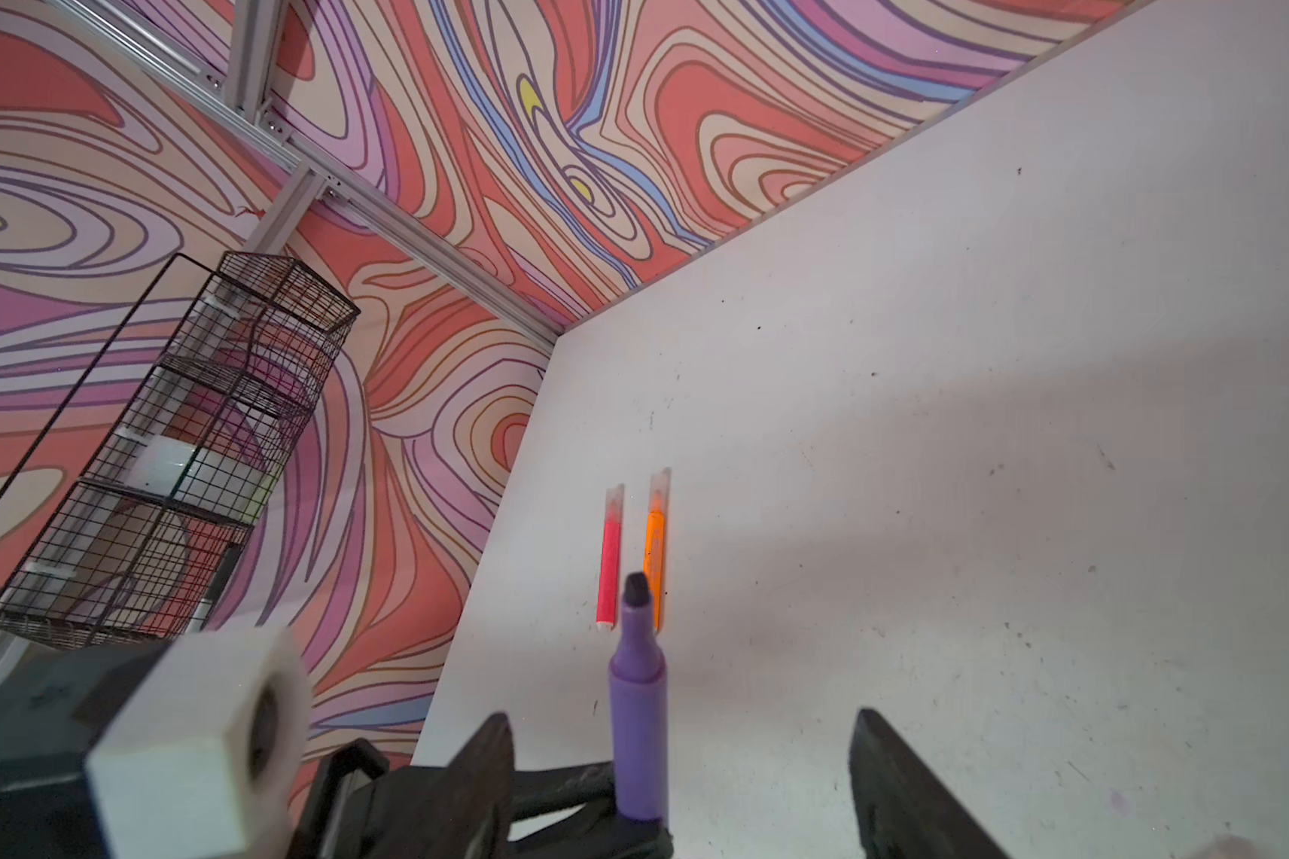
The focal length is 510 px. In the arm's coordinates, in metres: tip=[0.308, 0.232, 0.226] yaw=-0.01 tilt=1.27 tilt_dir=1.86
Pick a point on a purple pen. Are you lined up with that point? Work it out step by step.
Purple pen: pixel (639, 666)
Spot straight below the gripper: (1010, 815)
Error right in the picture ≈ -0.017 m
Error up in the picture ≈ 0.018 m
Picture right, in the arm's axes = (cos(yaw), sin(yaw)) = (cos(-0.01), sin(-0.01)) = (1.000, -0.010)
Picture up, in the arm's axes = (-sin(yaw), cos(yaw)) = (0.010, 1.000)
Move = error right × picture right + error up × picture up = -0.017 × (1.000, -0.010) + 0.018 × (0.010, 1.000) = (-0.017, 0.018) m
Goal = tip + move = (0.308, 0.232) + (-0.017, 0.018) = (0.291, 0.250) m
Length of the move = √((-0.017)² + 0.018²) = 0.025 m
Lined up (within 0.02 m)? 0.025 ≥ 0.02, so no
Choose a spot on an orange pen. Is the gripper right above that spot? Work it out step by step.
Orange pen: pixel (659, 491)
Spot straight below the gripper: (1010, 815)
Error right in the picture ≈ -0.201 m
Error up in the picture ≈ 0.247 m
Picture right, in the arm's axes = (cos(yaw), sin(yaw)) = (cos(-0.01), sin(-0.01)) = (1.000, -0.010)
Picture up, in the arm's axes = (-sin(yaw), cos(yaw)) = (0.010, 1.000)
Move = error right × picture right + error up × picture up = -0.201 × (1.000, -0.010) + 0.247 × (0.010, 1.000) = (-0.199, 0.249) m
Goal = tip + move = (0.308, 0.232) + (-0.199, 0.249) = (0.109, 0.481) m
Length of the move = √((-0.199)² + 0.249²) = 0.319 m
Lined up (within 0.02 m)? 0.319 ≥ 0.02, so no
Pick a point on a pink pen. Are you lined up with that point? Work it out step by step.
Pink pen: pixel (614, 494)
Spot straight below the gripper: (1010, 815)
Error right in the picture ≈ -0.266 m
Error up in the picture ≈ 0.274 m
Picture right, in the arm's axes = (cos(yaw), sin(yaw)) = (cos(-0.01), sin(-0.01)) = (1.000, -0.010)
Picture up, in the arm's axes = (-sin(yaw), cos(yaw)) = (0.010, 1.000)
Move = error right × picture right + error up × picture up = -0.266 × (1.000, -0.010) + 0.274 × (0.010, 1.000) = (-0.263, 0.277) m
Goal = tip + move = (0.308, 0.232) + (-0.263, 0.277) = (0.045, 0.509) m
Length of the move = √((-0.263)² + 0.277²) = 0.382 m
Lined up (within 0.02 m)? 0.382 ≥ 0.02, so no
